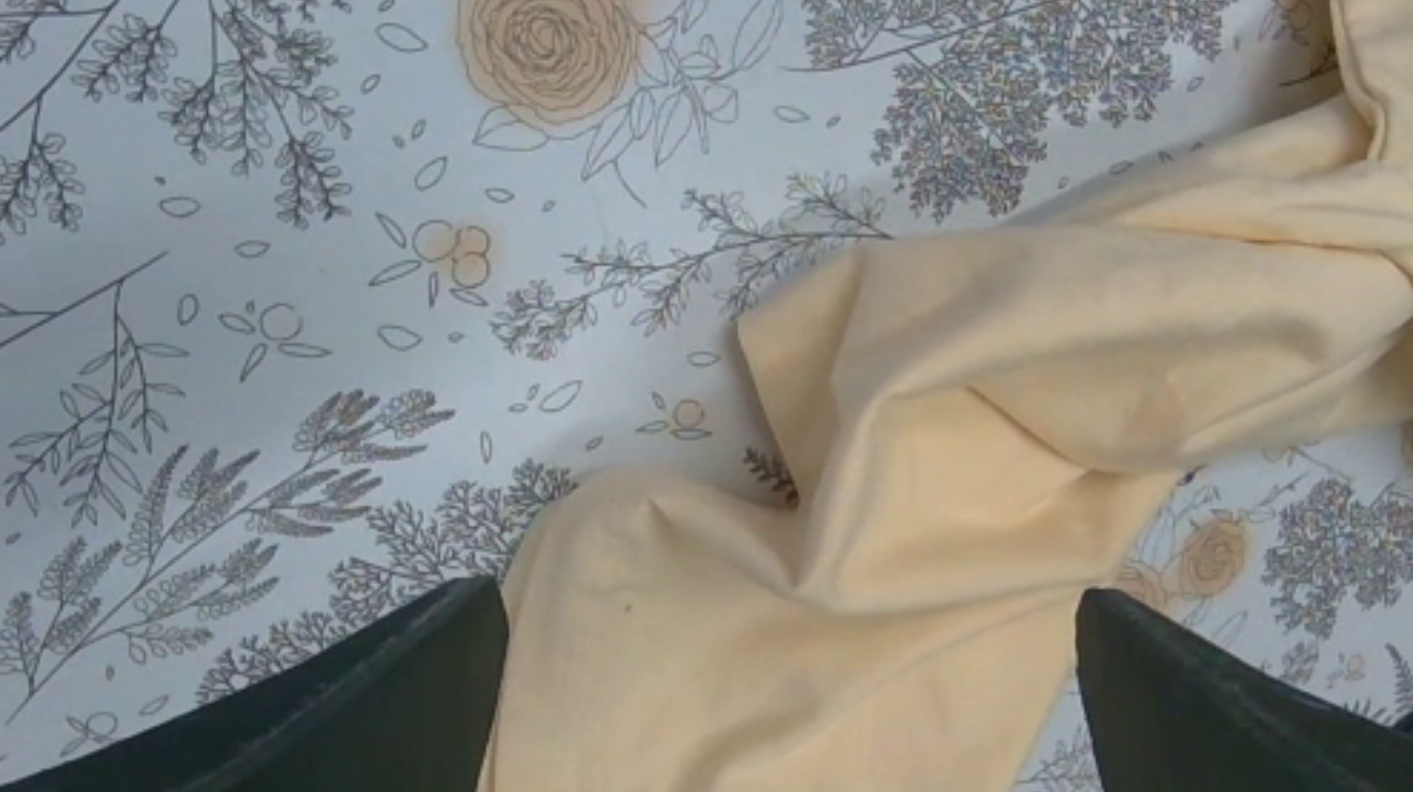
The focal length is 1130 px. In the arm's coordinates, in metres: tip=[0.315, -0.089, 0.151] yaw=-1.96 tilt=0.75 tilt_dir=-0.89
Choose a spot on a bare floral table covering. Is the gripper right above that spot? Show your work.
Bare floral table covering: at (370, 127)
Spot straight below the gripper: (564, 426)
Offset right in the picture ≈ -0.038 m
Offset up in the picture ≈ 0.067 m
Picture right, in the arm's axes = (cos(yaw), sin(yaw)) = (cos(-1.96), sin(-1.96)) = (-0.379, -0.925)
Picture up, in the arm's axes = (-sin(yaw), cos(yaw)) = (0.925, -0.379)
Move = offset right * picture right + offset up * picture up = -0.038 * (-0.379, -0.925) + 0.067 * (0.925, -0.379) = (0.076, 0.010) m
New position = tip + move = (0.315, -0.089) + (0.076, 0.010) = (0.391, -0.079) m
Distance to move = sqrt(0.076^2 + 0.010^2) = 0.077 m
Lined up (within 0.02 m)? 0.077 >= 0.02, so no
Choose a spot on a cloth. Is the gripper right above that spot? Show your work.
Cloth: at (770, 713)
Spot straight below the gripper: (564, 426)
Offset right in the picture ≈ 0.044 m
Offset up in the picture ≈ -0.073 m
Picture right, in the arm's axes = (cos(yaw), sin(yaw)) = (cos(-1.96), sin(-1.96)) = (-0.379, -0.925)
Picture up, in the arm's axes = (-sin(yaw), cos(yaw)) = (0.925, -0.379)
Move = offset right * picture right + offset up * picture up = 0.044 * (-0.379, -0.925) + (-0.073) * (0.925, -0.379) = (-0.084, -0.013) m
New position = tip + move = (0.315, -0.089) + (-0.084, -0.013) = (0.231, -0.102) m
Distance to move = sqrt((-0.084)^2 + (-0.013)^2) = 0.085 m
Lined up (within 0.02 m)? 0.085 >= 0.02, so no
